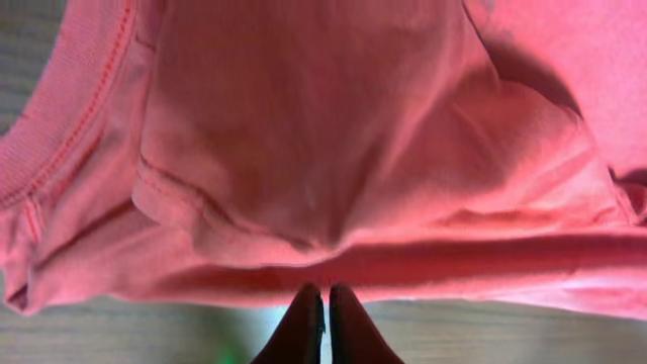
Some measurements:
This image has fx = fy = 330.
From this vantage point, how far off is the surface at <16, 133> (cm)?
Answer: 10.8 centimeters
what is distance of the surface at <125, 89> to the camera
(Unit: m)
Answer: 0.106 meters
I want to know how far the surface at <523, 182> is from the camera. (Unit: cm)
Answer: 13.0 centimeters
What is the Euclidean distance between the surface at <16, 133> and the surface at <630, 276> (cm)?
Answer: 30.1 centimeters
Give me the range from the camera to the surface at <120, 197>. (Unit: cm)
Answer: 12.2 centimeters
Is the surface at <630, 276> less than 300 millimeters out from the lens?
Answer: yes
